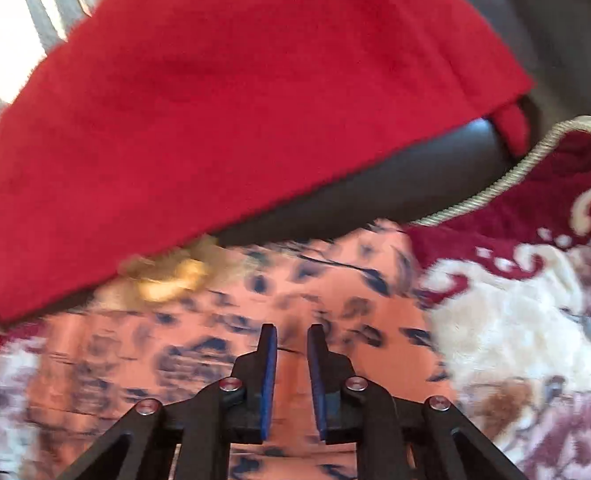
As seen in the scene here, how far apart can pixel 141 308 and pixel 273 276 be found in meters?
0.16

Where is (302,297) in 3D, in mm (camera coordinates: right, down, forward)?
(6, 48, 225)

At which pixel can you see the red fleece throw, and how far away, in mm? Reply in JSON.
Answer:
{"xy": [239, 102], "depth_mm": 233}

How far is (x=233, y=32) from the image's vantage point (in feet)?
0.66

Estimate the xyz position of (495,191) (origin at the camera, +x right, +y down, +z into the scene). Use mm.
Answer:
(240, -63, 260)

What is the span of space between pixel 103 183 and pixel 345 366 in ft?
1.07

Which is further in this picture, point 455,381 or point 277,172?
point 277,172

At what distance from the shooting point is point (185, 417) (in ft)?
0.21

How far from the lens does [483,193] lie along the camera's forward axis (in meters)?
0.27

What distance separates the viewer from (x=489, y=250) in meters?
0.22

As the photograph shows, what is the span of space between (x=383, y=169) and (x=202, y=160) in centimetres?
18.3

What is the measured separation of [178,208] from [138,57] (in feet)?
0.62

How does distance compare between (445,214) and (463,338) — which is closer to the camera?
(463,338)

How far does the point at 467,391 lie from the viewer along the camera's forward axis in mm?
138

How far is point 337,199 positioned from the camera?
0.27 meters

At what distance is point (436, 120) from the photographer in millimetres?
231

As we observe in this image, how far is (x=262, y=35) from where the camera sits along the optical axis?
202mm

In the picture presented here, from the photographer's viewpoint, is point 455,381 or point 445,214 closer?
point 455,381
